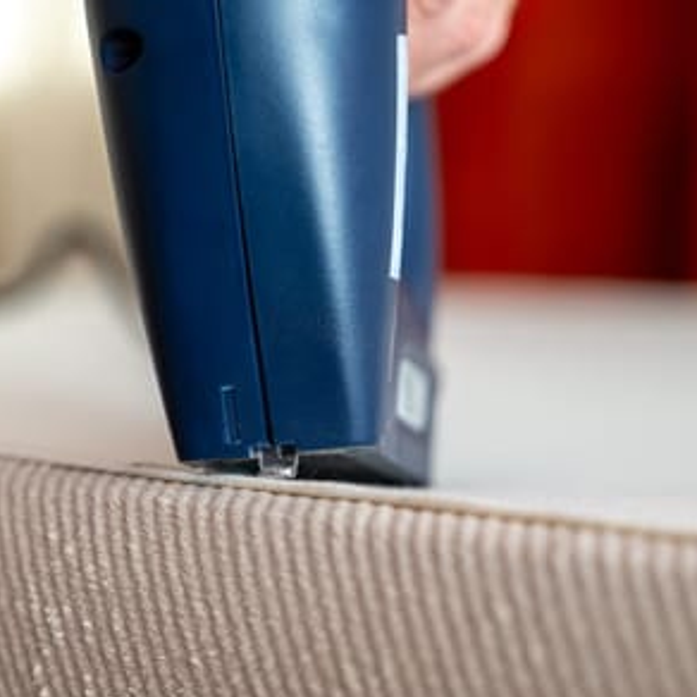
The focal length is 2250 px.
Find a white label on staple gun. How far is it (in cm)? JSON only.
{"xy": [399, 158], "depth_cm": 44.0}
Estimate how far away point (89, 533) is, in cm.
41.8
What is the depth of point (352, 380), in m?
0.429
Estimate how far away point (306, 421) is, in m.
0.428
